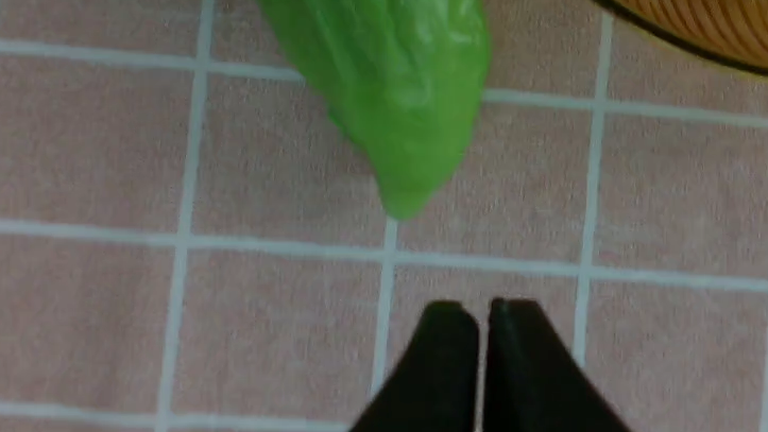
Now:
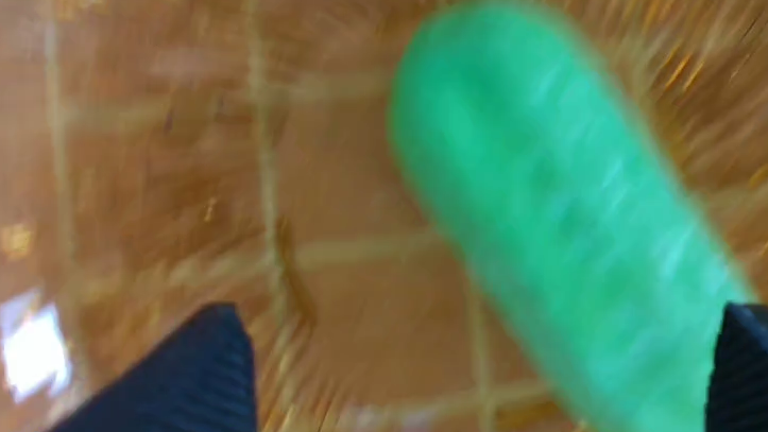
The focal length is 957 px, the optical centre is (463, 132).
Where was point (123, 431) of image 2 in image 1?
on the gripper
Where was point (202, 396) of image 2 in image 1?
on the gripper
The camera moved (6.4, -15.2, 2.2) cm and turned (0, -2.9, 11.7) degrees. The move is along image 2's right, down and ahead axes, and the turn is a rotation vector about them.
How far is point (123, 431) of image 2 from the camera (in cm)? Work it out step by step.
Same point in image 1: it moves with the camera, so can't triangulate
Depth: about 8.4 cm
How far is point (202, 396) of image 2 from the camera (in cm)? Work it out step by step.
Same point in image 1: it moves with the camera, so can't triangulate
Depth: about 9.6 cm
